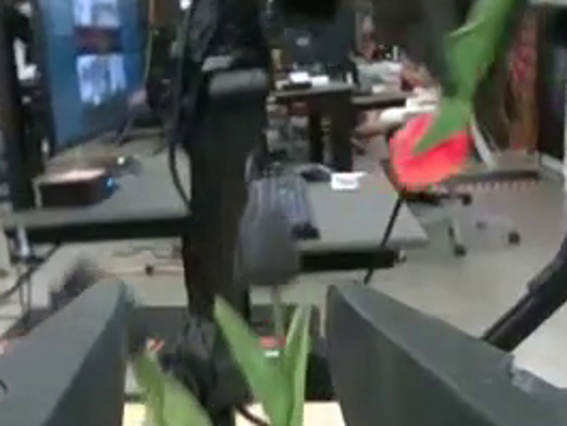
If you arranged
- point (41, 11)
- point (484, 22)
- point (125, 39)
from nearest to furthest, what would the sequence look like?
point (484, 22)
point (41, 11)
point (125, 39)

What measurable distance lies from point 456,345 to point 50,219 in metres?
1.268

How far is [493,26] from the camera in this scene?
1.123 ft

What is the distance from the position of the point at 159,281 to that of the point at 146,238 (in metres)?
2.521

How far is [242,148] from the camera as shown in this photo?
0.575 meters

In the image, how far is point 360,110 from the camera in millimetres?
3558

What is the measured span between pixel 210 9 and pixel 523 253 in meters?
3.823

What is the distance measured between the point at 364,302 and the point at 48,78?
1146 mm

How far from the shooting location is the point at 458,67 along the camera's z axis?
0.327m

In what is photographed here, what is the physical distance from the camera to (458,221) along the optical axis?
4627 mm

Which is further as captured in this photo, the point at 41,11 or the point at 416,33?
the point at 41,11

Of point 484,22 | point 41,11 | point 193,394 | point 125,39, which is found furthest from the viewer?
point 125,39

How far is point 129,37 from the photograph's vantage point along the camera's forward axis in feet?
5.423

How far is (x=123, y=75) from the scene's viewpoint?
5.225 feet

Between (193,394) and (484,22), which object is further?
(193,394)

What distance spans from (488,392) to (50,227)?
4.169ft

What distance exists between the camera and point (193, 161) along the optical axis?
1.879ft

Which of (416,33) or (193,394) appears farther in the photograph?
(193,394)

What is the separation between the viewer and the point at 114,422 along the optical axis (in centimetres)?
8.8

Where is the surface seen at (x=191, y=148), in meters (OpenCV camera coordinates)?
(-0.077, -0.053, 0.567)

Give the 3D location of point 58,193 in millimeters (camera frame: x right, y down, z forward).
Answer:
(-443, -38, 1313)

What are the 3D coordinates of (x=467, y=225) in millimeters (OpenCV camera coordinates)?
(1108, 76, 4531)
